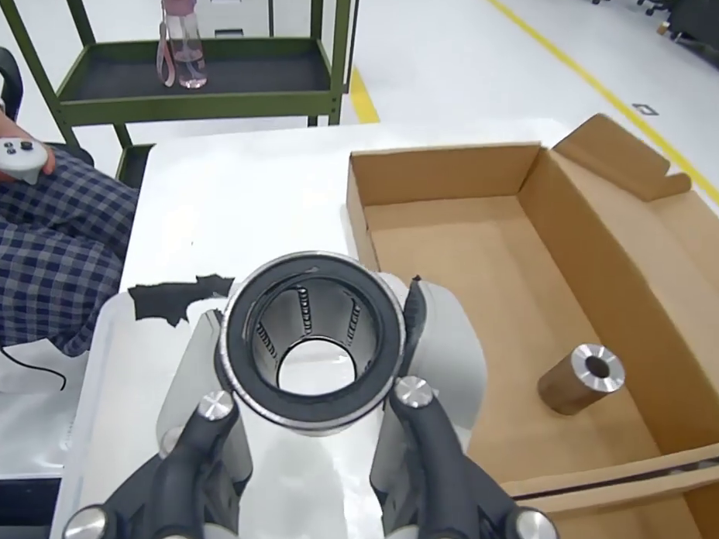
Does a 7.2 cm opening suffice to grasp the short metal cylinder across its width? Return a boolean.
true

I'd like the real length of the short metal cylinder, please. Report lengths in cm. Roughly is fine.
6 cm

